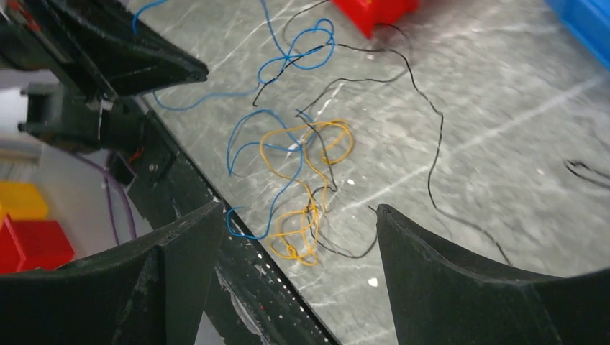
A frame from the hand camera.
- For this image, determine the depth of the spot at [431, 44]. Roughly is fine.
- approx. 32 cm
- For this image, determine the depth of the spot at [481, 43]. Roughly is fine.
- approx. 30 cm
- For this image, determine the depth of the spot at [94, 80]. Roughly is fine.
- approx. 25 cm
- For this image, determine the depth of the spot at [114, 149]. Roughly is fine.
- approx. 48 cm
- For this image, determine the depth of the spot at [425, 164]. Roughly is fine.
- approx. 31 cm
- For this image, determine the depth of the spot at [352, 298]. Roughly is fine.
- approx. 33 cm
